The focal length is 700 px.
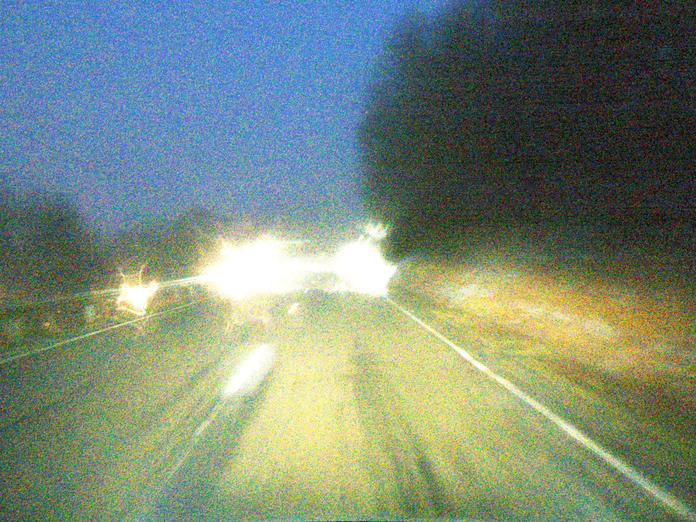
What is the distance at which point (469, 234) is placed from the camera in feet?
114

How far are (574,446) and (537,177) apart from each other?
815 inches

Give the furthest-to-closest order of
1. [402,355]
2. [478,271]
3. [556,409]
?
[478,271] > [402,355] > [556,409]

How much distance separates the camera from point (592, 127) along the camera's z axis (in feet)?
59.5

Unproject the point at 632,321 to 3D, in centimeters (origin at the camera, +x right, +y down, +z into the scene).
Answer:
(448, 91, 1104)

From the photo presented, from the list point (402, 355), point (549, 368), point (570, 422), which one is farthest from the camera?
point (402, 355)

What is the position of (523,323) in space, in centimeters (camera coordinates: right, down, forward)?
(366, 125, 1468)

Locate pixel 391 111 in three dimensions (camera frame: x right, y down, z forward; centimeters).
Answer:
(198, -652, 3201)

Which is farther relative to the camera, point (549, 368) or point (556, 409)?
point (549, 368)

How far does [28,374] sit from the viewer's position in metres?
9.28

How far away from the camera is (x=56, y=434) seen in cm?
612

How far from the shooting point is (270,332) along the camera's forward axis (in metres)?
14.7

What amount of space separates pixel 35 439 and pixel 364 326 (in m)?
9.99

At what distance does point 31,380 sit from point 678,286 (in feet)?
30.9

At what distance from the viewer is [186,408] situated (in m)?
7.24

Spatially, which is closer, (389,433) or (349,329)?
(389,433)

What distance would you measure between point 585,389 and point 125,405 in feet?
16.3

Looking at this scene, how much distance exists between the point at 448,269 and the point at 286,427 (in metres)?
25.5

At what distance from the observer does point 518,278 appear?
1918 cm

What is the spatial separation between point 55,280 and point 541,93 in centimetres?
6614

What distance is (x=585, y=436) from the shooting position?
20.8 feet

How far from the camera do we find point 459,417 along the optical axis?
701 cm

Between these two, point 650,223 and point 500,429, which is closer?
point 500,429
